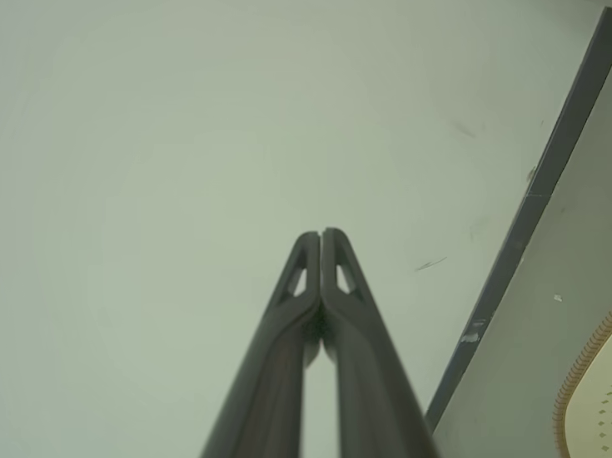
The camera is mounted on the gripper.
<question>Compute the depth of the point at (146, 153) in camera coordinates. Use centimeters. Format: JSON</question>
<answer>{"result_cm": 53.6}</answer>
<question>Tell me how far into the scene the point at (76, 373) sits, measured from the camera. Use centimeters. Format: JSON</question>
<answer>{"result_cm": 76.8}</answer>
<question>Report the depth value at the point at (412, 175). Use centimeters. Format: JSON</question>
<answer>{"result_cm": 60.7}</answer>
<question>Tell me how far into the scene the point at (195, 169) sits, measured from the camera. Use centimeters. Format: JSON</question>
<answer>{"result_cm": 56.2}</answer>
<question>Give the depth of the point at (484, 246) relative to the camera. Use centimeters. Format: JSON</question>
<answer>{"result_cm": 70.8}</answer>
